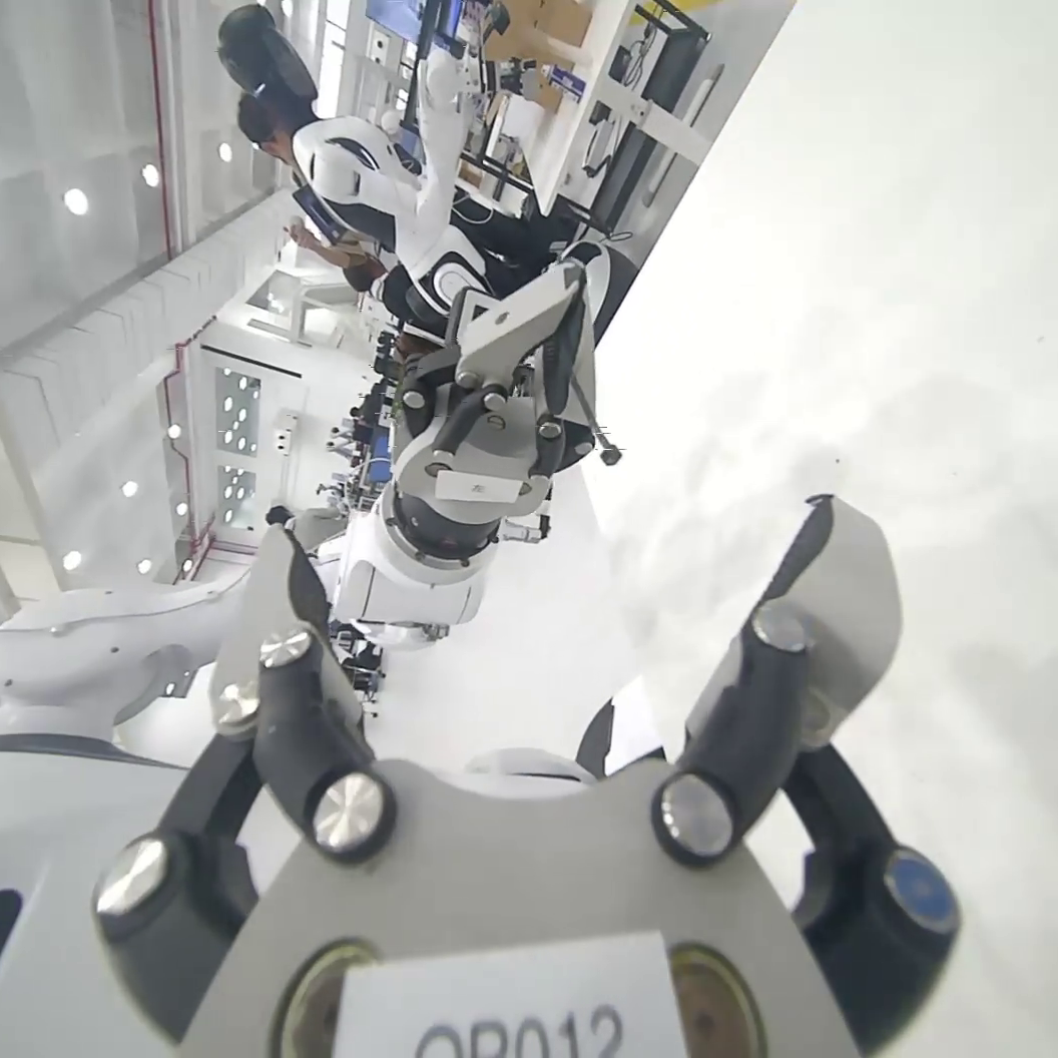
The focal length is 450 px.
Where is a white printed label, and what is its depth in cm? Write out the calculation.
Location: (599, 997)
Endpoints: (343, 995), (673, 995)
Size in the image = 673 - 343 = 330 px
Actual size ≈ 3.2 cm
Distance from the camera = focal length * actual size / size in the image = 450 * 3.2 / 330 = 4.4 cm
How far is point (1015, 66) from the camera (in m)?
0.192
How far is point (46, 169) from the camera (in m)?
3.160
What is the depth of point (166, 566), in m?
4.966
